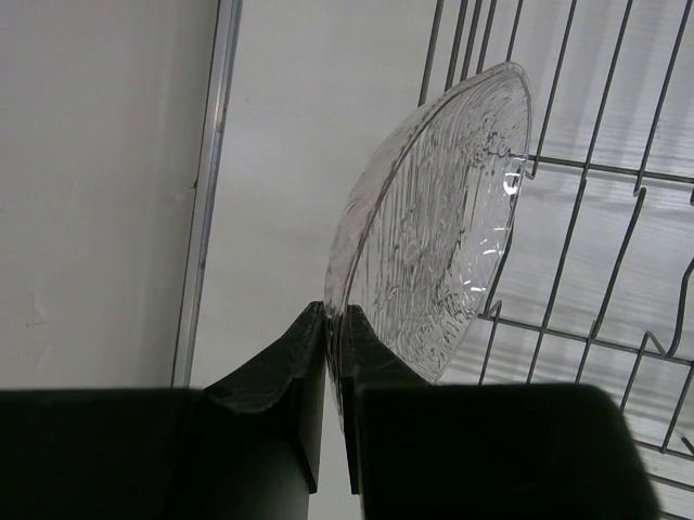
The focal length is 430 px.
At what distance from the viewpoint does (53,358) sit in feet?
0.971

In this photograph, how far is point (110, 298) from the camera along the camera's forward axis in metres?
0.334

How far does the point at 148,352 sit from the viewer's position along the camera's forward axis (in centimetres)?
39.4

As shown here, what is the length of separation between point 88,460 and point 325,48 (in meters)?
0.332

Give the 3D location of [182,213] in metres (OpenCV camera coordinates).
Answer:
(-0.149, -0.046, 0.377)

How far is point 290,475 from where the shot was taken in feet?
0.210

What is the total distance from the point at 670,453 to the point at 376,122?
0.311m

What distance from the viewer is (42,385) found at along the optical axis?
0.291 meters

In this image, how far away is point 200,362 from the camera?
1.249 ft

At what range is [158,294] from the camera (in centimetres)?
38.6

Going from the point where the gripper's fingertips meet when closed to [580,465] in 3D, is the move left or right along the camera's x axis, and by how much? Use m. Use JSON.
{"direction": "right", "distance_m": 0.022}

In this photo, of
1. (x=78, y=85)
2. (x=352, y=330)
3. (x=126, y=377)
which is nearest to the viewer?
(x=352, y=330)

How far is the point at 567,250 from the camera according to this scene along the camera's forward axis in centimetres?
29.0

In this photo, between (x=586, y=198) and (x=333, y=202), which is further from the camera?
(x=333, y=202)

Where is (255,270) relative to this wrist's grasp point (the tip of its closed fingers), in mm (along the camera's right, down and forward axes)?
(-73, -13, 203)

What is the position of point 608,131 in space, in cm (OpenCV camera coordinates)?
(16.8, -8.8, 27.3)

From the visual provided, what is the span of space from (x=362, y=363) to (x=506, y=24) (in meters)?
0.281

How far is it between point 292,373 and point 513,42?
11.17 inches

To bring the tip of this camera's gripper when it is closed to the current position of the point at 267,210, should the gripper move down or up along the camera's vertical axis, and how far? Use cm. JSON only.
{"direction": "up", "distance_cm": 6.1}

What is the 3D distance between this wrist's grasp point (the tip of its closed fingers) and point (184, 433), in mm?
116

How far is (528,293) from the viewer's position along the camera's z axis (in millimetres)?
300

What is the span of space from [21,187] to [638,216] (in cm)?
38.3

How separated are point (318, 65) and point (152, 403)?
32.5cm

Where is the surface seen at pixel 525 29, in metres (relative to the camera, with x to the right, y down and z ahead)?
(0.116, -0.156, 0.277)

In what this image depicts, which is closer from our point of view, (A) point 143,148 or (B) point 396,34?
(B) point 396,34

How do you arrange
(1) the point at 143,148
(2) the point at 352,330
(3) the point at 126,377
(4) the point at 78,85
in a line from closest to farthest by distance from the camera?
(2) the point at 352,330 < (4) the point at 78,85 < (1) the point at 143,148 < (3) the point at 126,377

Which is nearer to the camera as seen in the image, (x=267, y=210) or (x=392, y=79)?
(x=392, y=79)
